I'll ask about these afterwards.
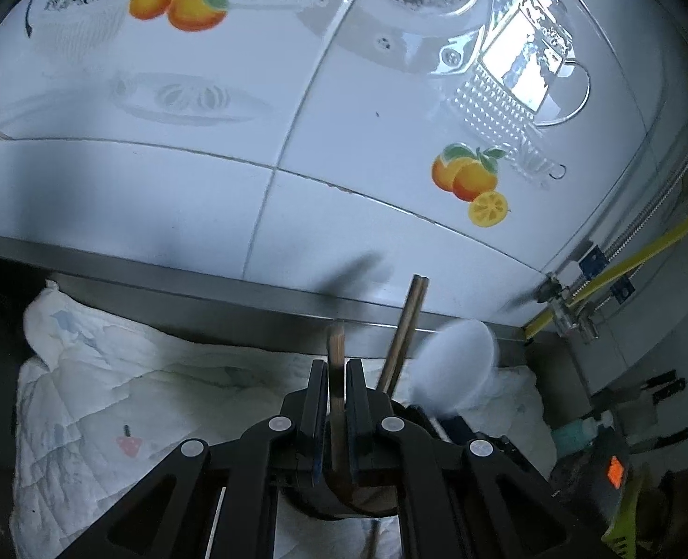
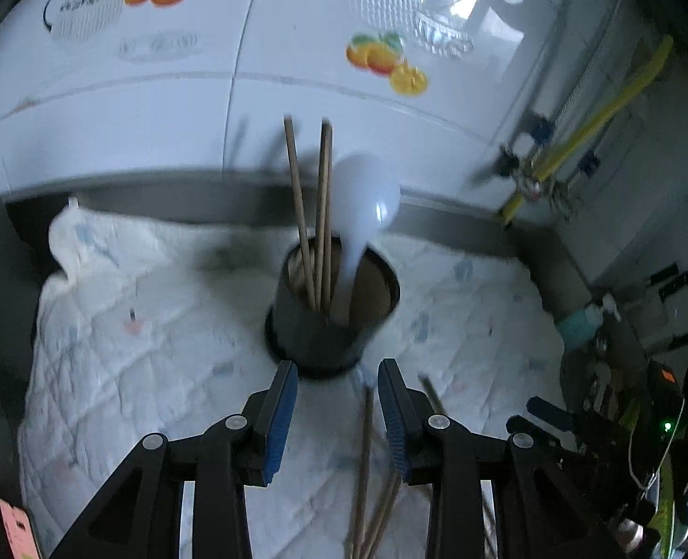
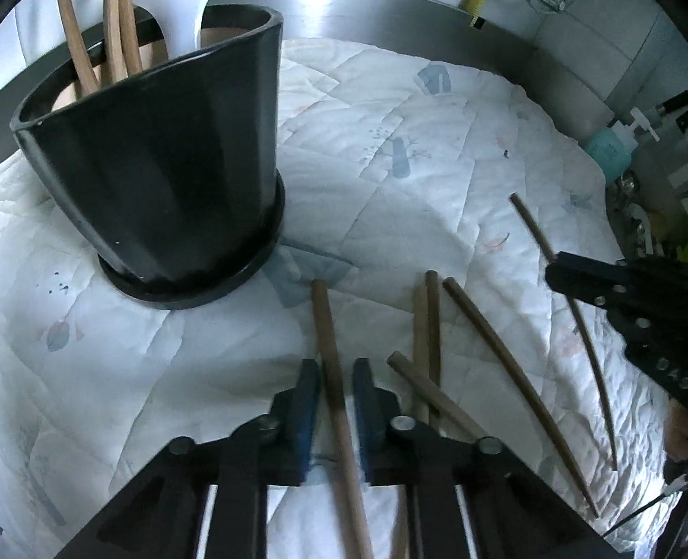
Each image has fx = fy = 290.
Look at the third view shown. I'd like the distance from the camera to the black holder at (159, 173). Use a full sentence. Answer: The camera sees the black holder at (159, 173) at a depth of 6.3 cm.
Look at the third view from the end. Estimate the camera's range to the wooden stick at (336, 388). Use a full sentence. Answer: The camera sees the wooden stick at (336, 388) at a depth of 11.6 cm.
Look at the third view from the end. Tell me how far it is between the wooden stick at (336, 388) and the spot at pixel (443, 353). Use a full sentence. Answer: From the wooden stick at (336, 388) to the spot at pixel (443, 353) it is 15.5 cm.
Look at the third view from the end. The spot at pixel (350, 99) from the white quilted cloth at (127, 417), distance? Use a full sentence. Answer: The segment joining the spot at pixel (350, 99) and the white quilted cloth at (127, 417) has a length of 32.6 cm.
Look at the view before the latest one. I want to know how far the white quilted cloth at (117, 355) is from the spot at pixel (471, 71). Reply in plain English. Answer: Straight-line distance, the white quilted cloth at (117, 355) to the spot at pixel (471, 71): 49.9 cm.
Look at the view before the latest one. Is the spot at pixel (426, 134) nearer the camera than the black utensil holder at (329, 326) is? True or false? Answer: false
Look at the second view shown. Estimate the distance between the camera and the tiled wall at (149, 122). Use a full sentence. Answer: The picture puts the tiled wall at (149, 122) at a depth of 21.3 cm.
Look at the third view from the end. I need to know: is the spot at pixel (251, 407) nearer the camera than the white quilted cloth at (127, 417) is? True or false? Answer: false
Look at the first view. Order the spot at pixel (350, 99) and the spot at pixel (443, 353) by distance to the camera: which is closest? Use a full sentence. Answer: Weighing the spot at pixel (350, 99) against the spot at pixel (443, 353) for camera distance, the nearer is the spot at pixel (350, 99).
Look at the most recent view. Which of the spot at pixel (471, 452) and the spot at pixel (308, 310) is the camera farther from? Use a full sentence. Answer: In terms of distance to the camera, between the spot at pixel (471, 452) and the spot at pixel (308, 310) the larger belongs to the spot at pixel (308, 310).
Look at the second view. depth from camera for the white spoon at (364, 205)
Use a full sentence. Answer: The z-distance from the camera to the white spoon at (364, 205) is 26.2 cm.
